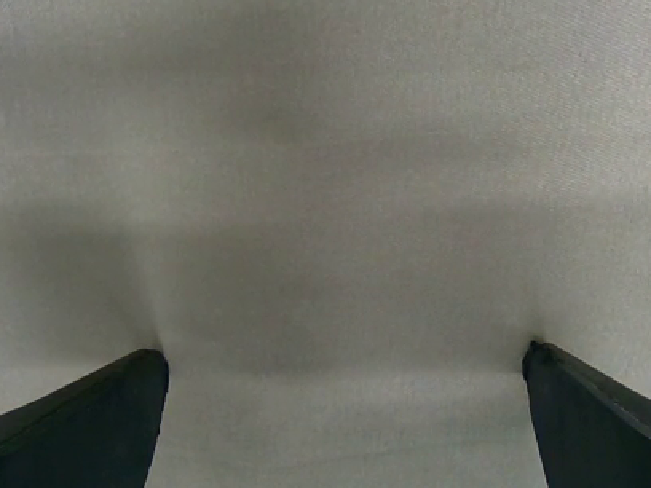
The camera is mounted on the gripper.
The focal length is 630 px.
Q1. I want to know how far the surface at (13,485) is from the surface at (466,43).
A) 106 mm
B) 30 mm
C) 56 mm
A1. A) 106 mm

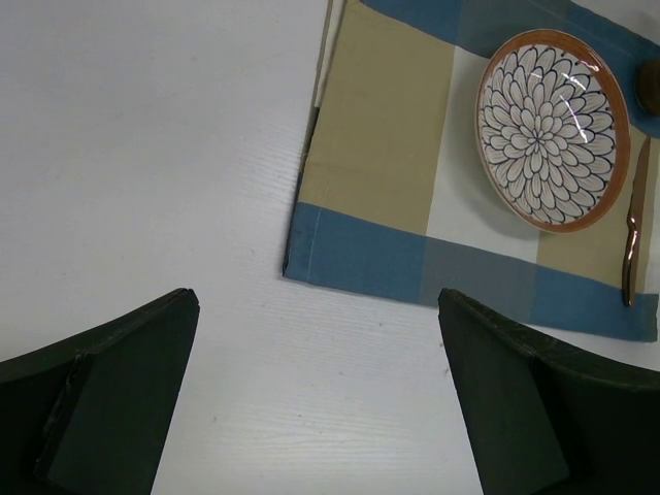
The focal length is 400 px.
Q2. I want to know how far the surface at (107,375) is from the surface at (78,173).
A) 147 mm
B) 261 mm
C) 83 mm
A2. B) 261 mm

